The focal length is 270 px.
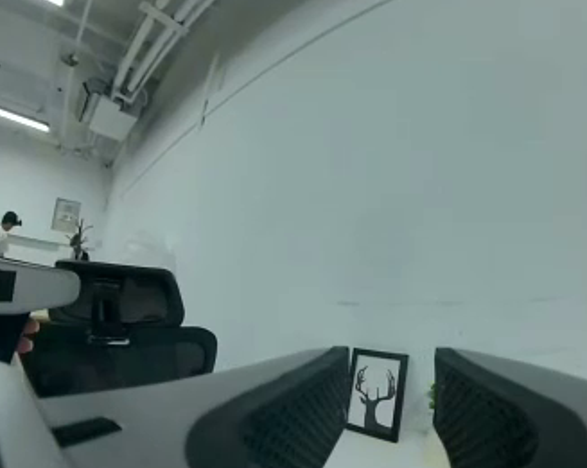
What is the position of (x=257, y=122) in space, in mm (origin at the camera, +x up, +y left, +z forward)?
(518, 187, 1262)

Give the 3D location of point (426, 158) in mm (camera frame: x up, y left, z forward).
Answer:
(191, -326, 604)

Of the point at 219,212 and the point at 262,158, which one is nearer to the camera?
the point at 262,158

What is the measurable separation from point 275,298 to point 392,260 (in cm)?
45.6

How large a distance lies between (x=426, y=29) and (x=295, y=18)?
3.052 ft

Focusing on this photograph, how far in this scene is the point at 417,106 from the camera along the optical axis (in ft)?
2.113

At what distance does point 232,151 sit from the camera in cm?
138.5

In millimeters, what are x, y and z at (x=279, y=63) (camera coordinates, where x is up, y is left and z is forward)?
(849, 115, 1258)

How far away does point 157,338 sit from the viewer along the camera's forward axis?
0.657m

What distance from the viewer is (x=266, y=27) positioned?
152.7 centimetres

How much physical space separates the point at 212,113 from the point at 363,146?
51.85 inches

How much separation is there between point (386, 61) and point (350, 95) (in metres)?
0.169

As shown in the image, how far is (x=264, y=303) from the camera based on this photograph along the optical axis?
98.3 cm

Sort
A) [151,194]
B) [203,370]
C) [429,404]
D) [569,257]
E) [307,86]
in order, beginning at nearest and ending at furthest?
[569,257] → [429,404] → [203,370] → [307,86] → [151,194]

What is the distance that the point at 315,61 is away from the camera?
3.405ft

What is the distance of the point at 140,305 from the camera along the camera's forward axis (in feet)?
2.143

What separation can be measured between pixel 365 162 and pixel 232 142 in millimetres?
881

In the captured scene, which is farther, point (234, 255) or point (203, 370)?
point (234, 255)

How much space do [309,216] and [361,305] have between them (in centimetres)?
33.8

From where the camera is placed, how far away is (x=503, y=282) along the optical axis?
0.433 m

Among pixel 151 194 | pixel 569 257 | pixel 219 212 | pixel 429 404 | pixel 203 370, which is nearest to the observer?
pixel 569 257

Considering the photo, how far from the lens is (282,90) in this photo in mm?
1165

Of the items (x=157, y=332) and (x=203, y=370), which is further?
(x=203, y=370)
